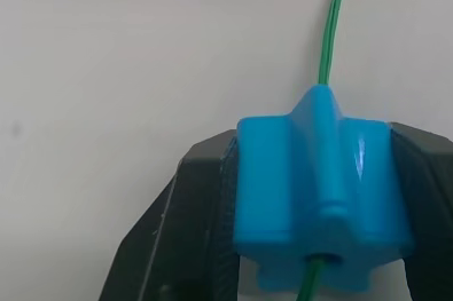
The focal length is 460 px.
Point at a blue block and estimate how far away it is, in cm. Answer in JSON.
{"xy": [318, 181], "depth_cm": 7.5}
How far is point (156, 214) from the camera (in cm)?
7.0
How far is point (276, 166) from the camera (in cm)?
8.6
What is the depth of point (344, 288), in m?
0.09
